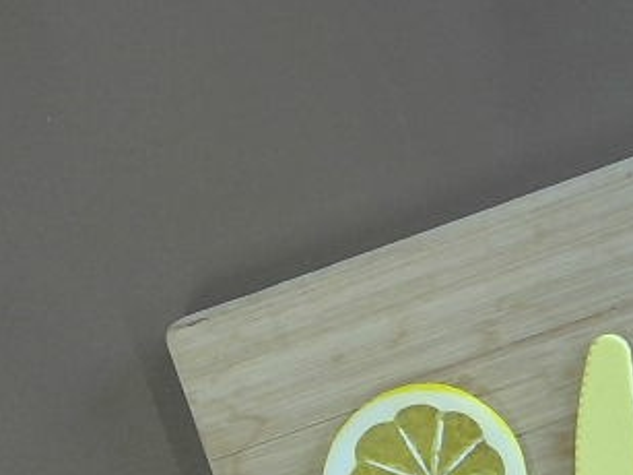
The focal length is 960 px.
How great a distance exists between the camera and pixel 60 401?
0.299 metres

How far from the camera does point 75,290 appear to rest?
0.298m

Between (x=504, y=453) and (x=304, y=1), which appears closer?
(x=504, y=453)

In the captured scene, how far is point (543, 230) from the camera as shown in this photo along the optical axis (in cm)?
27.1

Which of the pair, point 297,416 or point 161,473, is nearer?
point 297,416

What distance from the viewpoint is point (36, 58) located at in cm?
29.8

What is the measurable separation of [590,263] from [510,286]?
0.079ft

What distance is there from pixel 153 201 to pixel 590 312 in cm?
13.4

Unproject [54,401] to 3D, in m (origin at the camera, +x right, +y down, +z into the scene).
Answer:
(-0.078, 0.049, 0.300)

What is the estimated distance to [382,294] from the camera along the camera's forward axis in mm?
275

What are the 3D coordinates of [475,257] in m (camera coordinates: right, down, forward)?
(0.046, 0.006, 0.273)

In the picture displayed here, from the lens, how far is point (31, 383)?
0.984ft

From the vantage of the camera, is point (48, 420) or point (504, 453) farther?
point (48, 420)

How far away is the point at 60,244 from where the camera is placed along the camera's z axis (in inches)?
11.75

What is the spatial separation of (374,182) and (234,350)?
6.4 cm

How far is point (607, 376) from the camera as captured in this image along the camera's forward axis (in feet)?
0.881

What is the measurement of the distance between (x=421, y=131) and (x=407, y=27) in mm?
32

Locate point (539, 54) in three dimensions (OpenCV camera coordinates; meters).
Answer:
(0.068, -0.056, 0.286)

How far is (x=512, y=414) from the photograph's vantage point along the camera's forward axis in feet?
0.892

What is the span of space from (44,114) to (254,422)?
4.44 inches

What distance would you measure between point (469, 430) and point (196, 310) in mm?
89
